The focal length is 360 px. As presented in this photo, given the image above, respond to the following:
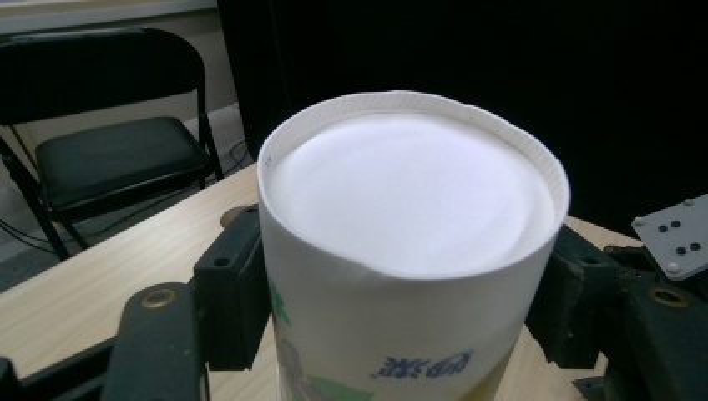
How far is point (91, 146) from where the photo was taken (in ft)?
3.335

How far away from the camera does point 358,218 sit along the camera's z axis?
6.5 cm

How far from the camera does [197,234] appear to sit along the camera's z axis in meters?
0.402

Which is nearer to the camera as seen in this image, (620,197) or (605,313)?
(605,313)

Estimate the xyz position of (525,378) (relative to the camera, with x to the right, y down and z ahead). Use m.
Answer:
(0.133, 0.138, 0.280)

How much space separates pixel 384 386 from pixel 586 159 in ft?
2.924

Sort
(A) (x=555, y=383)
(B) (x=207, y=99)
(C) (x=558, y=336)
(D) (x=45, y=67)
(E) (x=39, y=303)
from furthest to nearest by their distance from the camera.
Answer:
(B) (x=207, y=99), (D) (x=45, y=67), (E) (x=39, y=303), (A) (x=555, y=383), (C) (x=558, y=336)

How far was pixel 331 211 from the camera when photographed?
6.6 centimetres

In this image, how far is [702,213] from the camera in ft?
0.728

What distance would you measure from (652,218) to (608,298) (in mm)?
229

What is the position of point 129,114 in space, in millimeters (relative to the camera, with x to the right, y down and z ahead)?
(-850, -327, 1360)

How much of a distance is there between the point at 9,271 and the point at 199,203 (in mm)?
1169

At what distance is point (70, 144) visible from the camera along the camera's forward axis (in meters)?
1.018

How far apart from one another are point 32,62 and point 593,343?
0.946 metres

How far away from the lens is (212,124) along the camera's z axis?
5.604ft

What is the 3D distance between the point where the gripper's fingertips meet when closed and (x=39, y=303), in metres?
0.368

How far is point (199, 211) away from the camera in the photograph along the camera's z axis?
43.5 centimetres

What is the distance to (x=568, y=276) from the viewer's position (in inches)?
2.83

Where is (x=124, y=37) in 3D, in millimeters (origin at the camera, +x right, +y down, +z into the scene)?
(-477, -338, 745)

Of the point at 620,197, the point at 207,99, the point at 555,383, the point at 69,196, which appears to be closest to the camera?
the point at 555,383

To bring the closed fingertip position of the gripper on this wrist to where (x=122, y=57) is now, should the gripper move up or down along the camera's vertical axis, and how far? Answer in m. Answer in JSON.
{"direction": "up", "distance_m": 0.313}

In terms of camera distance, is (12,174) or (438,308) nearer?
(438,308)

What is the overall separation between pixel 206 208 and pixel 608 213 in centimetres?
83.6

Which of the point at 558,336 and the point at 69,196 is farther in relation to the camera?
the point at 69,196

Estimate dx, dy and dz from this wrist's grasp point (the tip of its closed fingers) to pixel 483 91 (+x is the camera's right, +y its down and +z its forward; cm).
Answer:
(30.3, -27.3, 76.1)

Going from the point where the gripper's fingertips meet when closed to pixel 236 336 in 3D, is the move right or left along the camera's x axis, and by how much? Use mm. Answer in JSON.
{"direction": "left", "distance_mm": 34}

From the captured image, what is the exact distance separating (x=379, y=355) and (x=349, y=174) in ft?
0.112
